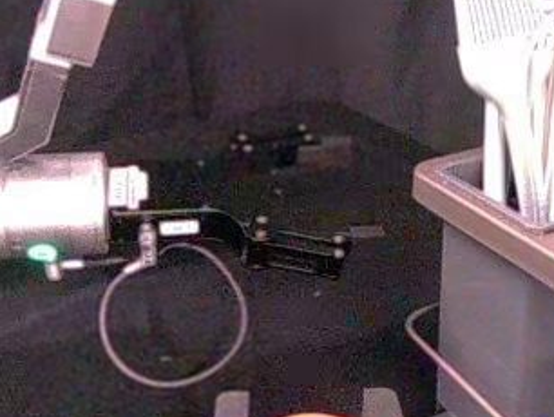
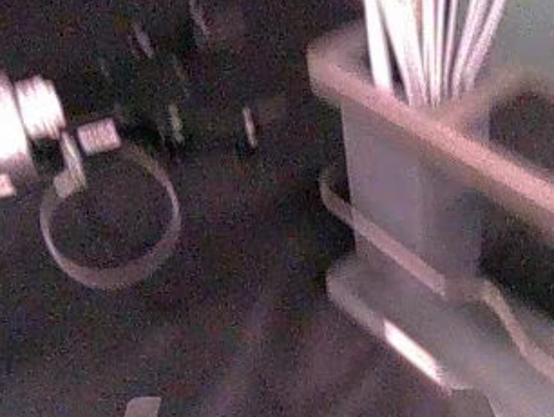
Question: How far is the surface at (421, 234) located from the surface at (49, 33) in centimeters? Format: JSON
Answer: {"value_cm": 58.0}

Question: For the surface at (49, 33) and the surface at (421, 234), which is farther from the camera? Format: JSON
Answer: {"value": "surface at (49, 33)"}

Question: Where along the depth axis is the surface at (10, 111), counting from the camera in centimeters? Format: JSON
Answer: {"value_cm": 38.6}

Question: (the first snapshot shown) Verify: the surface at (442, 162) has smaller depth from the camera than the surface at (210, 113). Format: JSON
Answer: {"value": true}

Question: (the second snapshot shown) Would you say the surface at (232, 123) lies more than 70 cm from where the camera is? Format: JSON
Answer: {"value": false}

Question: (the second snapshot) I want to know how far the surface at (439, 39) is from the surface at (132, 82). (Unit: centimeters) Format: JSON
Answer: {"value_cm": 19.5}

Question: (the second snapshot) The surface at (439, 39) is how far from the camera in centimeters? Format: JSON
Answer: {"value_cm": 30.6}

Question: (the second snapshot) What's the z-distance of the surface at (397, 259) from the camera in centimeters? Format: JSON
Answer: {"value_cm": 35.6}

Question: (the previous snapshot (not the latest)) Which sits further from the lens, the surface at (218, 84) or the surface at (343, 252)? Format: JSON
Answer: {"value": "surface at (218, 84)"}

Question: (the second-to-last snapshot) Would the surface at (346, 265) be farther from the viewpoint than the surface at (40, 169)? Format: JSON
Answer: {"value": true}

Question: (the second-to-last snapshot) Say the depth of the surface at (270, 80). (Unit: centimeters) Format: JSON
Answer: {"value_cm": 88.1}

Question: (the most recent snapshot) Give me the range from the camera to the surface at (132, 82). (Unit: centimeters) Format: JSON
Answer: {"value_cm": 42.2}

